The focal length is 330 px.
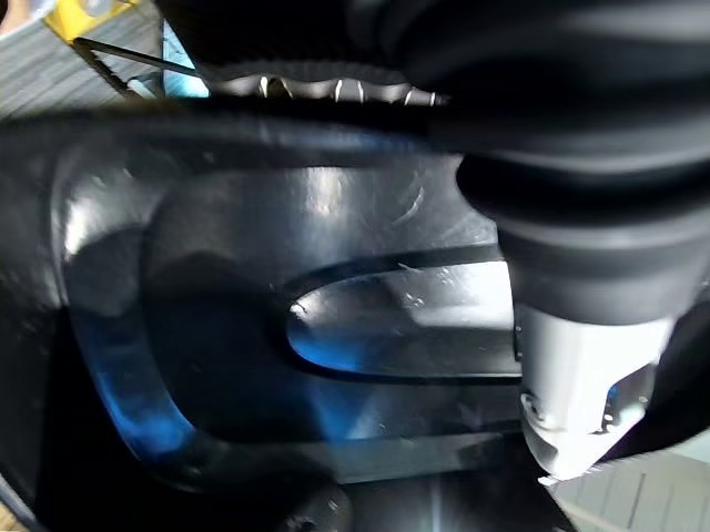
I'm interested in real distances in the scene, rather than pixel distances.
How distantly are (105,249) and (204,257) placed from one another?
3.6 centimetres

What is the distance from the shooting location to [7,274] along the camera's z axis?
0.128m

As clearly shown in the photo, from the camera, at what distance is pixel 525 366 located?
4.09 inches

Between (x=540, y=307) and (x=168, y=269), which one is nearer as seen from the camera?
(x=540, y=307)

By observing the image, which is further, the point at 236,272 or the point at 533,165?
the point at 236,272

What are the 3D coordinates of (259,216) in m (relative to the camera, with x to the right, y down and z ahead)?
(-0.043, -0.024, 0.137)

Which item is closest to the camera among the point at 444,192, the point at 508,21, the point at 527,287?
the point at 508,21

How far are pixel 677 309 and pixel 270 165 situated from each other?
12.4 centimetres

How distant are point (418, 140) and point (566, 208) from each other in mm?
58

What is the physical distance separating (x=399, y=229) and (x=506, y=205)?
8.8 centimetres

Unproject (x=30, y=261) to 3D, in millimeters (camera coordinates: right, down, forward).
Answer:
(-126, -5, 125)

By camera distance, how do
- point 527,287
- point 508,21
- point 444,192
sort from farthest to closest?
point 444,192
point 527,287
point 508,21

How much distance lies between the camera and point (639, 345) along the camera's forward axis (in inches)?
3.15

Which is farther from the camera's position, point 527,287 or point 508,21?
point 527,287

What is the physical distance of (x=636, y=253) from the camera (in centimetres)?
6.1

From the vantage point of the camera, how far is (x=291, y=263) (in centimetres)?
15.4

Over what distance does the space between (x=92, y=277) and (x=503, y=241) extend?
0.534 feet

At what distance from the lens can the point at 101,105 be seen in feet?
0.318

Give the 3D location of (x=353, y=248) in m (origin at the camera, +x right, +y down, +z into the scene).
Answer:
(-0.006, -0.013, 0.156)

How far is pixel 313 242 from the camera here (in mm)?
150

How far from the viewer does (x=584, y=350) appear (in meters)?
0.085

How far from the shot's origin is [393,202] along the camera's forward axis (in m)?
0.150

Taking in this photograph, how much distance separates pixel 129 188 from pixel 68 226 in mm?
24
